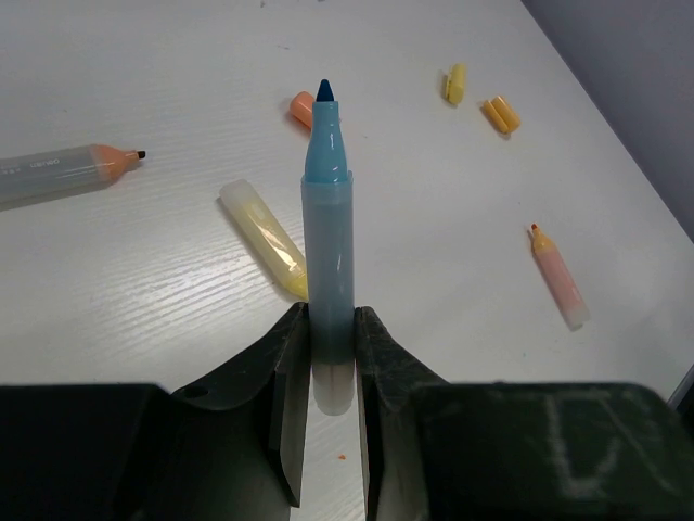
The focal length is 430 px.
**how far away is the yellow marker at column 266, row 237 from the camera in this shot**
About 27.7cm

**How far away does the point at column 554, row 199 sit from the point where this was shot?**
About 46.3cm

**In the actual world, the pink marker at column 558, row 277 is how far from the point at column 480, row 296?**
About 9.7cm

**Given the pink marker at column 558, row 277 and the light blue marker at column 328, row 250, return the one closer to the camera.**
The light blue marker

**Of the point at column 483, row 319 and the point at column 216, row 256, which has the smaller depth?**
The point at column 216, row 256

